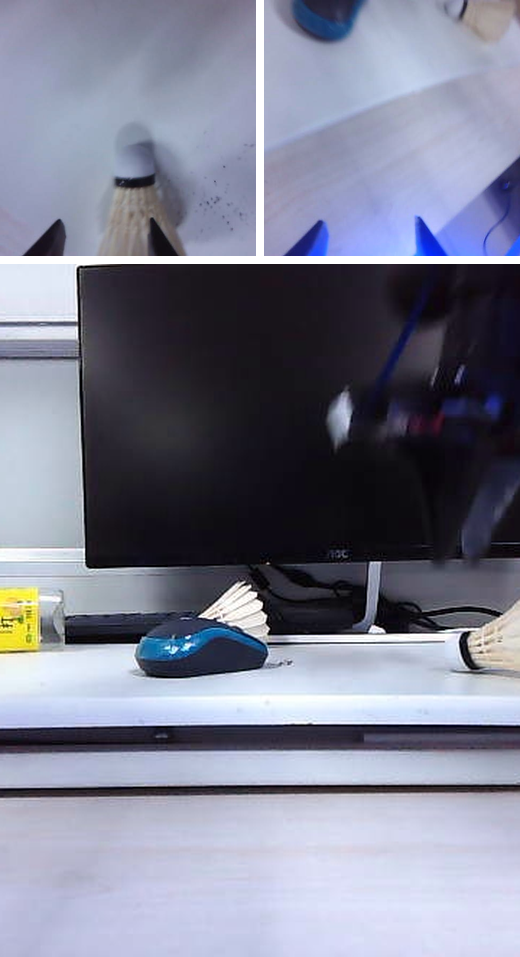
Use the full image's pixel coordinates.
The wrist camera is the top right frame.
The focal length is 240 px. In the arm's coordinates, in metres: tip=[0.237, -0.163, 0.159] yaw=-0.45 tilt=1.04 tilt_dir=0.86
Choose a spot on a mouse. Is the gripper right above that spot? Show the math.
Mouse: at (326, 19)
Going straight down, the gripper lands at: (311, 239)
Error right in the image ≈ -0.031 m, ignoring height (the point only appears right of the landing spot because of the viewpoint)
Error up in the image ≈ 0.167 m
Image right, in the arm's axes = (cos(yaw), sin(yaw)) = (cos(-0.45), sin(-0.45)) = (0.900, -0.435)
Image up, in the arm's axes = (-sin(yaw), cos(yaw)) = (0.435, 0.900)
Move = error right · image right + error up · image up = -0.031 · (0.900, -0.435) + 0.167 · (0.435, 0.900) = (0.045, 0.164) m
Target = tip + move = (0.237, -0.163) + (0.045, 0.164) = (0.282, 0.001) m
Length of the move = √(0.045² + 0.164²) = 0.170 m
Lined up (within 0.02 m)? 0.170 ≥ 0.02, so no
